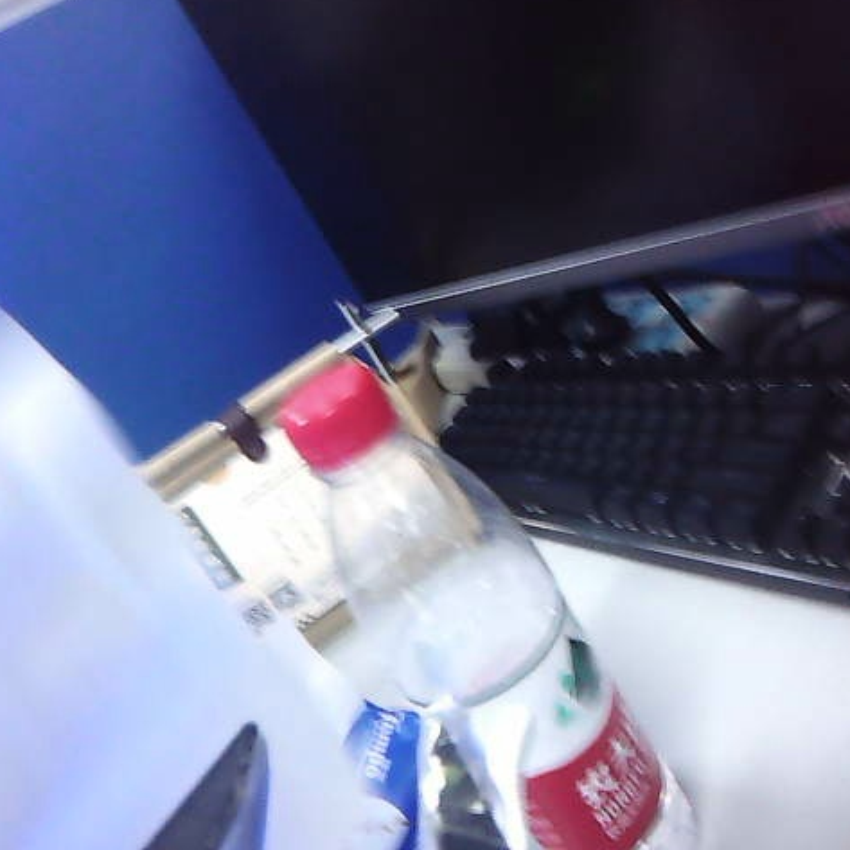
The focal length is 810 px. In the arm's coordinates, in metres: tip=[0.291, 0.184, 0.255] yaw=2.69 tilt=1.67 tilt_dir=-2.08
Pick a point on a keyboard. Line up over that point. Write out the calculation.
Keyboard: pixel (735, 457)
Spot straight below the gripper: below the picture
Offset right in the picture ≈ 0.085 m
Offset up in the picture ≈ 0.295 m
Picture right, in the arm's axes = (cos(yaw), sin(yaw)) = (cos(2.69), sin(2.69)) = (-0.900, 0.436)
Picture up, in the arm's axes = (-sin(yaw), cos(yaw)) = (-0.436, -0.900)
Move = offset right × picture right + offset up × picture up = 0.085 × (-0.900, 0.436) + 0.295 × (-0.436, -0.900) = (-0.205, -0.228) m
Target = tip + move = (0.291, 0.184) + (-0.205, -0.228) = (0.086, -0.044) m
Length of the move = √((-0.205)² + (-0.228)²) = 0.307 m
Lined up before the move (within 0.02 m)? 0.307 ≥ 0.02, so no
